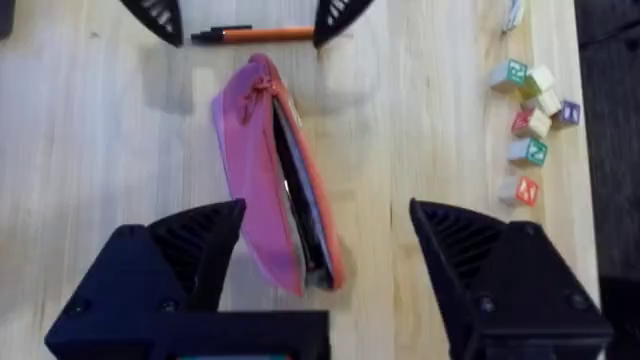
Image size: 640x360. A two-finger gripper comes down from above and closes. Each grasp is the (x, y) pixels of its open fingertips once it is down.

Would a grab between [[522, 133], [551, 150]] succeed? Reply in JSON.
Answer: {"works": false, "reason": "slips"}

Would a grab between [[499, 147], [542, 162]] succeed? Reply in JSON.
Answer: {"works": true}

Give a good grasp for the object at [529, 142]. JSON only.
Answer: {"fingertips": [[498, 147], [541, 167]]}

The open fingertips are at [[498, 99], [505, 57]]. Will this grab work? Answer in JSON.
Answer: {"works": true}

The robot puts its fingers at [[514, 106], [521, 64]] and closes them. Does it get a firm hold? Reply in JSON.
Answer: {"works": false, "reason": "slips"}

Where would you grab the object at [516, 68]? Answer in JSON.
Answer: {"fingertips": [[497, 103], [507, 54]]}

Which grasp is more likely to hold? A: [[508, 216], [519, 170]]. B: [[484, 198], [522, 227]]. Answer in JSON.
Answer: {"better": "A", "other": "misses"}

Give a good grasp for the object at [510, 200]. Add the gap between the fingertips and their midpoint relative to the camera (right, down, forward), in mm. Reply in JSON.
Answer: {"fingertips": [[502, 164], [520, 220]], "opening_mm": 76, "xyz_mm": [241, 23, 471]}

